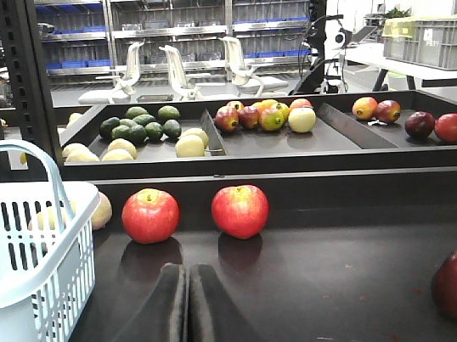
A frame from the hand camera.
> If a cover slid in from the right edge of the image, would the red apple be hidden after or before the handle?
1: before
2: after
1: before
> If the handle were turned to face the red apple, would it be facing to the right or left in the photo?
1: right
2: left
1: right
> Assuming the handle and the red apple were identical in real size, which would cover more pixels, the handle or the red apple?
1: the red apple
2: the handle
2: the handle
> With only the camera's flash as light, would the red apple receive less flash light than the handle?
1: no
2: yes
2: yes
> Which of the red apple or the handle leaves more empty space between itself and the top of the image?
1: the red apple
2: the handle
1: the red apple
